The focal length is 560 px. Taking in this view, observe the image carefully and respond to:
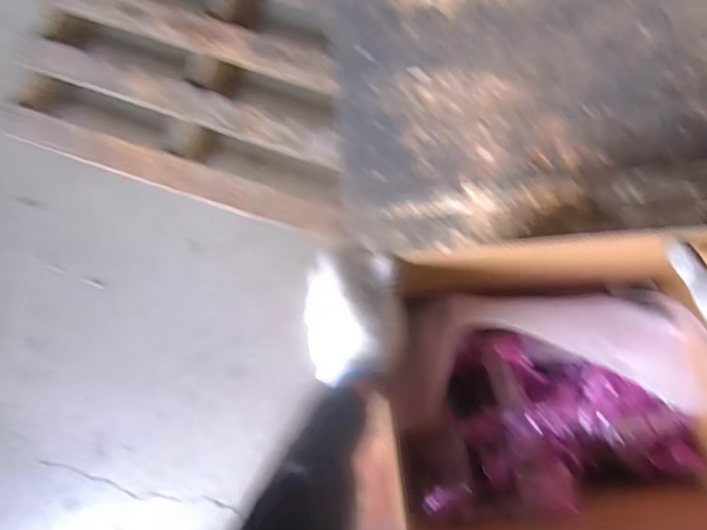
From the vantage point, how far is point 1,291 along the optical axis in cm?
158.0

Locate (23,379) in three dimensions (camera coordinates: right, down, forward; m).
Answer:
(-0.815, 0.301, 1.539)

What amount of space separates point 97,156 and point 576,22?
1155 millimetres

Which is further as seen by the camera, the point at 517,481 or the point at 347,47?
the point at 347,47

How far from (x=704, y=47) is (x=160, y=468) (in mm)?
1496

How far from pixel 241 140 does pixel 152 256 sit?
36.7 centimetres

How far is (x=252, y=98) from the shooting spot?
1458 mm

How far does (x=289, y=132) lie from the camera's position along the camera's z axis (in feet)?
4.59

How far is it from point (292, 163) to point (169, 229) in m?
0.34

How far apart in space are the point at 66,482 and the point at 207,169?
89.2cm

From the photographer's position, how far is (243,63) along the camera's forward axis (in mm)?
1426

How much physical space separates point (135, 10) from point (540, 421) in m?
1.39

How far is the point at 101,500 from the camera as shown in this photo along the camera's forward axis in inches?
61.60

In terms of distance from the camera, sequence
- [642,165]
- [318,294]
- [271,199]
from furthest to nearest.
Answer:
[271,199] > [642,165] > [318,294]

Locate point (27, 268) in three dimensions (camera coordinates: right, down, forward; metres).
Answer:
(-0.806, 0.023, 1.575)

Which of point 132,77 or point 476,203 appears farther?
point 132,77

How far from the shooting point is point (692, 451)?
1.903 feet

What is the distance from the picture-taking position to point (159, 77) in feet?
4.91

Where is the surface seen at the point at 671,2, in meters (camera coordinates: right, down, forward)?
(0.480, -0.394, 0.821)

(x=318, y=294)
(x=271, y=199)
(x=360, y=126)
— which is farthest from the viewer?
(x=271, y=199)

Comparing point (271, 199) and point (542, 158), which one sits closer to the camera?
point (542, 158)

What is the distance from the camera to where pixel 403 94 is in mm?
916

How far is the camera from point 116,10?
1517 mm
